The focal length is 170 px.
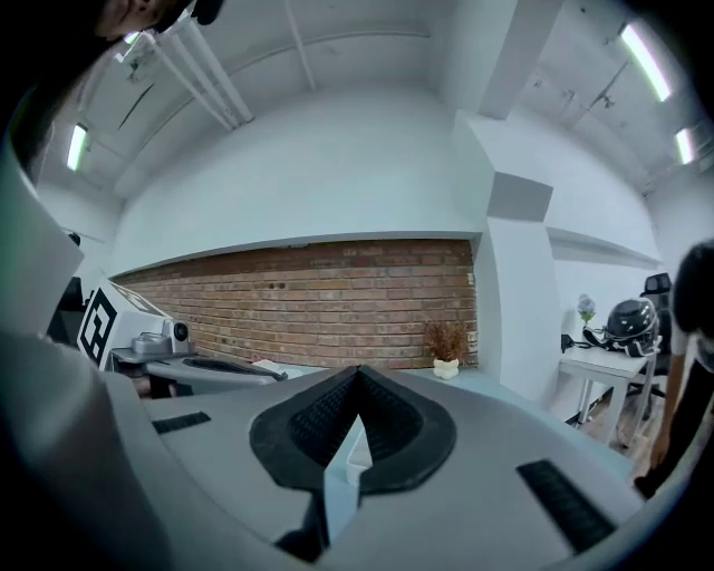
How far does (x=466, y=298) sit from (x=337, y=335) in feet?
2.344

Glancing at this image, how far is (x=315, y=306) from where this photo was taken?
889 mm

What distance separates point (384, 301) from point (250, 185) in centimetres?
112.7

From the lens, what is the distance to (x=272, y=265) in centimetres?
94.8

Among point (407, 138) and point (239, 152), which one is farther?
point (239, 152)

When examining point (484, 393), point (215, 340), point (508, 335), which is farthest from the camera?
point (215, 340)

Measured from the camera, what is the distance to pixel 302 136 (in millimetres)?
926

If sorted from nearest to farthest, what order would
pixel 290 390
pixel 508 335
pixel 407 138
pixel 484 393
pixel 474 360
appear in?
pixel 290 390 → pixel 484 393 → pixel 508 335 → pixel 474 360 → pixel 407 138

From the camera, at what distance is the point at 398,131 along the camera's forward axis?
848 mm

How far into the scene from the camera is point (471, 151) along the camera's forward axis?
2.103ft

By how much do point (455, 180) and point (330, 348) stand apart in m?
1.139

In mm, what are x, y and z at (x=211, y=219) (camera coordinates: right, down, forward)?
(-1036, -459, 912)

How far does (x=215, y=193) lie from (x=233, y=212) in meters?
0.360

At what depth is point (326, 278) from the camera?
2.962 feet

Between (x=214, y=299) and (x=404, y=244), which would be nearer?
(x=404, y=244)

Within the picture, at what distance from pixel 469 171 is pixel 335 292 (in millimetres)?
987

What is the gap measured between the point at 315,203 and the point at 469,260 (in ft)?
2.917

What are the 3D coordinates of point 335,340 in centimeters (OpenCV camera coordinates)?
(-12.6, 29.4, 85.0)

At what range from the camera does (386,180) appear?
2.622 ft

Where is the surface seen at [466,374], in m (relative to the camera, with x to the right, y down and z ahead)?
(0.500, 0.417, 0.652)

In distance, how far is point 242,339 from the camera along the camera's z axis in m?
0.905

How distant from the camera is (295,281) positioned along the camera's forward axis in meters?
0.920

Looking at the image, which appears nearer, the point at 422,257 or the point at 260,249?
the point at 422,257
